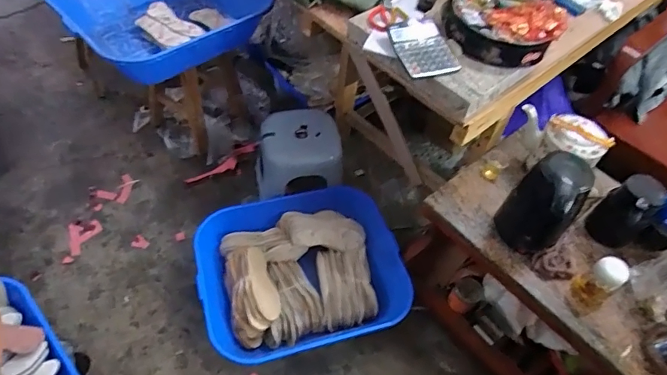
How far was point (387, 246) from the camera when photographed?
1532 millimetres

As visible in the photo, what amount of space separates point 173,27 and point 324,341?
3.632 feet

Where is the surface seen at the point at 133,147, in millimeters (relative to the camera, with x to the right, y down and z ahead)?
(-799, -159, 1823)

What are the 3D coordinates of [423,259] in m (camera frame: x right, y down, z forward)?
(0.280, 0.222, 1.420)

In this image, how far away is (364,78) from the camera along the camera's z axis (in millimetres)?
1590

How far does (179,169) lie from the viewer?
1802 mm

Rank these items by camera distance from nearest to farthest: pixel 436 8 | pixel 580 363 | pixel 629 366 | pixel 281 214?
pixel 629 366
pixel 436 8
pixel 580 363
pixel 281 214

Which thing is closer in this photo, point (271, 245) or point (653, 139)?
point (271, 245)

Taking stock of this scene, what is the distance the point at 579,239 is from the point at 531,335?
33.0 centimetres

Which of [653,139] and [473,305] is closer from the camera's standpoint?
[473,305]

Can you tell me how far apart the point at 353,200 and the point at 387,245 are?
0.191 metres

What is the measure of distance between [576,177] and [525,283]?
278mm

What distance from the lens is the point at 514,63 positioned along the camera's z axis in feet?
3.619

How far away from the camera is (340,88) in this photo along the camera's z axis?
5.553ft

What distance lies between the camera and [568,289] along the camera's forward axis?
3.540 feet

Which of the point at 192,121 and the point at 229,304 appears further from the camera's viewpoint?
the point at 192,121

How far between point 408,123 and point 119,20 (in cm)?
124.9

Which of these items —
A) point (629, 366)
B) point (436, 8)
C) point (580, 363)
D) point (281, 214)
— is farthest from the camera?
point (281, 214)

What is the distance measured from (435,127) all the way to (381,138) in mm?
439

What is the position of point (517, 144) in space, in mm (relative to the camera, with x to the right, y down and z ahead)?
(554, -129, 1378)

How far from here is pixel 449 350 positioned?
4.682ft

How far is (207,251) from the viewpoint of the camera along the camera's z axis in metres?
1.421

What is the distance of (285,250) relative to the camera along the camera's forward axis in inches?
58.24
